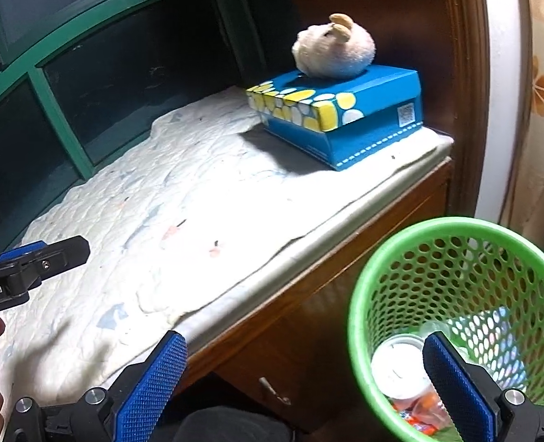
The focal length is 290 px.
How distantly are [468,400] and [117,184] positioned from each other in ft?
2.264

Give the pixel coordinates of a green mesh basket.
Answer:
(469, 248)

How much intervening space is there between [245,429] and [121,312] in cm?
21.7

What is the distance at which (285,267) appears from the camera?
0.886 ft

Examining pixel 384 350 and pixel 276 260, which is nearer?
pixel 276 260

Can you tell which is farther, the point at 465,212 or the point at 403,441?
the point at 465,212

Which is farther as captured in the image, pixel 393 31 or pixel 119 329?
pixel 393 31

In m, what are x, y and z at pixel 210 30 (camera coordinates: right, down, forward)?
(-0.212, -0.616, 0.788)

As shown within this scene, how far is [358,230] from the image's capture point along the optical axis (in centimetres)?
31.5

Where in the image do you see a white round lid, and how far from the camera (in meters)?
[398,365], 0.364 meters

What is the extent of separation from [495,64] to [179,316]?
0.584 meters

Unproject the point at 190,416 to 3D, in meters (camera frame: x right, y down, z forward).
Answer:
(-0.111, 0.239, 0.299)

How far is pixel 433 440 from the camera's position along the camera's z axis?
152 millimetres

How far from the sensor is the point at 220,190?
39.7 centimetres

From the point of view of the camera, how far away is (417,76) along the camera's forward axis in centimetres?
30.3

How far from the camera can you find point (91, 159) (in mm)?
779

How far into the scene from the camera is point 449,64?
277 millimetres

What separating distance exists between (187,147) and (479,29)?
0.558 meters

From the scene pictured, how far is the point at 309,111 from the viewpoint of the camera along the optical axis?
0.297m
